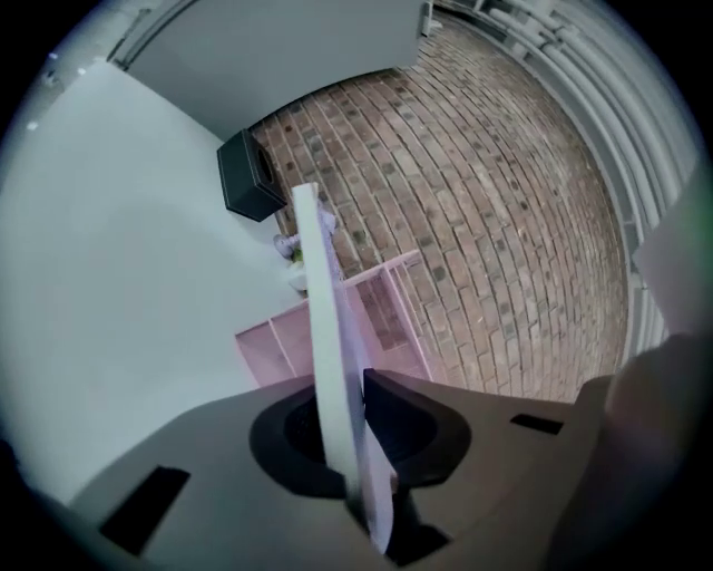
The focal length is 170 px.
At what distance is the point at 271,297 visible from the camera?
35.0 cm

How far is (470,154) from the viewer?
420mm

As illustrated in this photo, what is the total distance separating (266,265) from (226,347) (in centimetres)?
22.4

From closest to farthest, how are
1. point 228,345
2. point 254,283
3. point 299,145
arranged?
point 228,345, point 254,283, point 299,145

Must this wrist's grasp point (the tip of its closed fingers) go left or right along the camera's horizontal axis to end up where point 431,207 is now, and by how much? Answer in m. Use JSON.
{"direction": "right", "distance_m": 0.223}

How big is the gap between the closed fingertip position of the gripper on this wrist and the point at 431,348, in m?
0.464

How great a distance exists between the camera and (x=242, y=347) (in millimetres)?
225

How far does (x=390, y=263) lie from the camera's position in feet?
0.592

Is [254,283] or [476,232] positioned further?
[476,232]

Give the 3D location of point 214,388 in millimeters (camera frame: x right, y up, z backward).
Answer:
(-180, -132, -157)

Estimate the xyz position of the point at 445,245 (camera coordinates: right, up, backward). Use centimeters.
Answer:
(26.8, 12.0, -45.9)

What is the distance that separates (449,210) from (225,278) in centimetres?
59.1

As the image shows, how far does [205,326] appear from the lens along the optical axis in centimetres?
18.4

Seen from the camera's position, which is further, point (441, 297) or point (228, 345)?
point (441, 297)

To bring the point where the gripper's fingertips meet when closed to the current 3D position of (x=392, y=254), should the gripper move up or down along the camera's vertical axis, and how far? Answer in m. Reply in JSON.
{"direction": "up", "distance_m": 0.145}

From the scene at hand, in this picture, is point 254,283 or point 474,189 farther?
point 474,189

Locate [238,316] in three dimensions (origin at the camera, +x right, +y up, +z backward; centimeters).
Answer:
(-19.7, -5.1, -24.9)

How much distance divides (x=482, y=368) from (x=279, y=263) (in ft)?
2.421

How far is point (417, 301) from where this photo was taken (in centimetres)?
48.1

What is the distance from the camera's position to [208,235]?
0.235 metres

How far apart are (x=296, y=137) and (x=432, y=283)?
71.3 centimetres

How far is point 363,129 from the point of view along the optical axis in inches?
18.15

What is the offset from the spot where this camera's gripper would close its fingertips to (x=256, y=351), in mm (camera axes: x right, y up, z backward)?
(-159, -48, -116)

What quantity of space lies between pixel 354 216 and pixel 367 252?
0.117m

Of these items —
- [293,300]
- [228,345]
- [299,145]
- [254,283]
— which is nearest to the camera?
[228,345]

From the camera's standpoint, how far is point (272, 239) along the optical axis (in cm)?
45.1

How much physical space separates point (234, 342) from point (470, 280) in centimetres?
59.7
